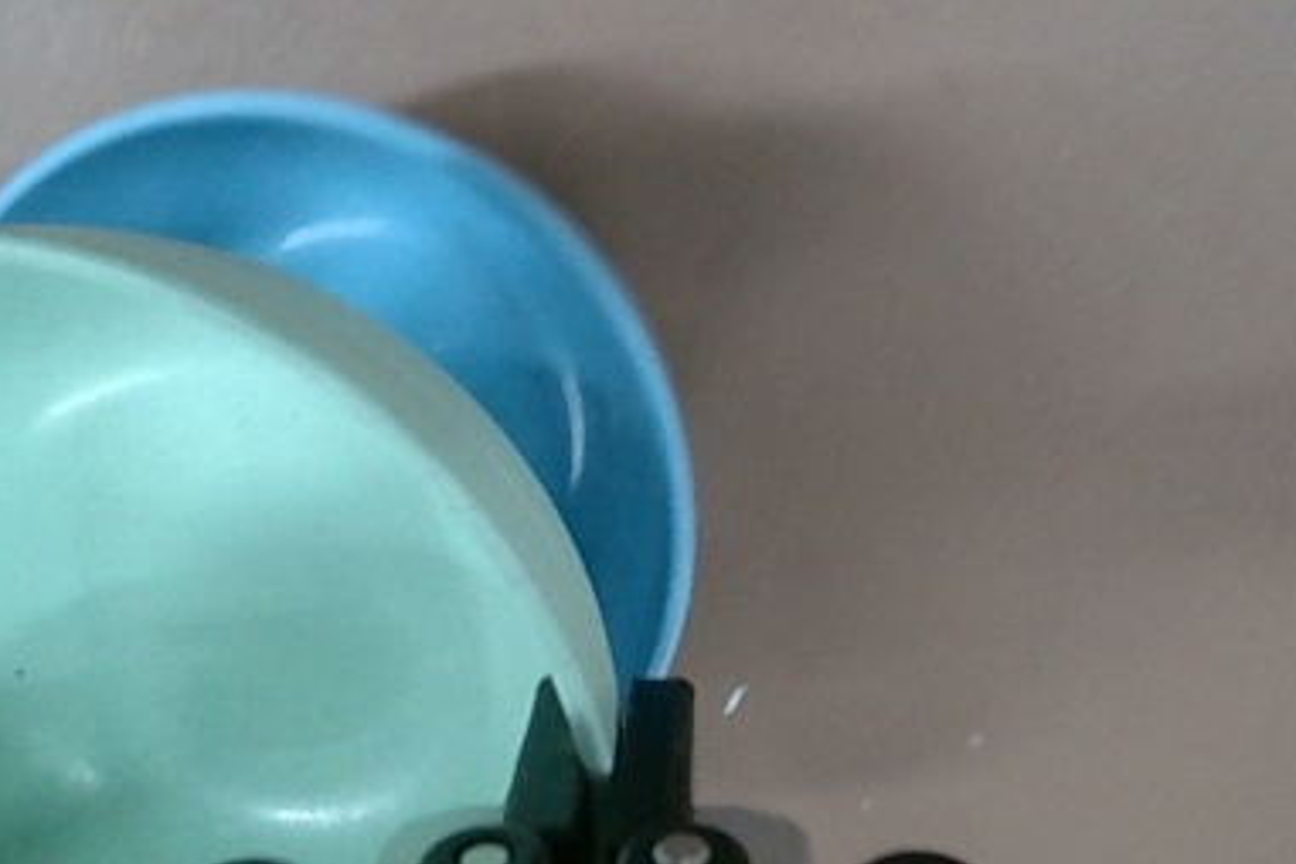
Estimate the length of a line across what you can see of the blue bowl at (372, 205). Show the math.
Real size ~ 11.6 cm
Opposite edges: (126, 113), (692, 515)
Size in the image = sqrt((692 - 126)**2 + (515 - 113)**2) = 694 px
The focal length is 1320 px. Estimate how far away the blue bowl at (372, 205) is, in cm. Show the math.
Depth = focal length * real size / size in the image = 1320 * 11.6 / 694 = 22.1 cm
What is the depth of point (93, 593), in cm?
18.7
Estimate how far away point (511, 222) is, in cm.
23.7
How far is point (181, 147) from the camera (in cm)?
22.6
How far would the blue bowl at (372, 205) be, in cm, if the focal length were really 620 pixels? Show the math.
Depth = focal length * real size / size in the image = 620 * 11.6 / 694 = 10.4 cm
